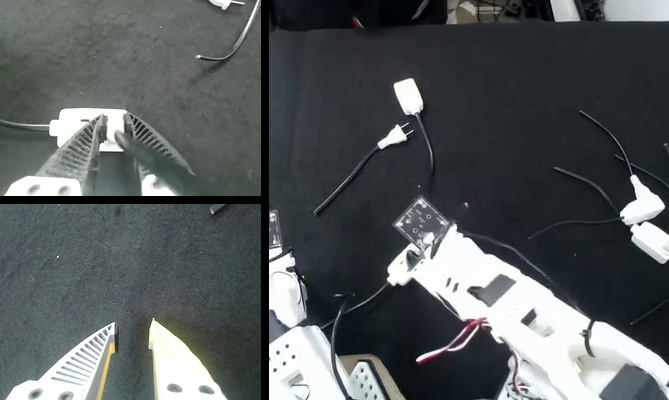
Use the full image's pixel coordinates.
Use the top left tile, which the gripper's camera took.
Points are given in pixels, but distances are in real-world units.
Q1. Based on this photo, what's the distance between pixel column 55, row 50 and pixel column 61, row 99?
A1. 4.6 cm

Q2. Compute the depth of pixel column 152, row 131 in camera coordinates.
A2. 10.9 cm

Q3. What is the true 3D distance from pixel column 151, row 140 to pixel column 182, row 124?
A3. 6.1 cm

Q4. What's the z-distance of pixel column 182, row 124 from the camera?
A4. 15.5 cm

Q5. What depth does the camera see pixel column 61, row 99 at?
A5. 15.2 cm

Q6. Let me know how far beyond pixel column 151, row 140 pixel column 55, row 50 sits along the viewing direction.
A6. 6.1 cm

Q7. what is distance of pixel column 131, row 69 to the camera
A7. 16.5 cm

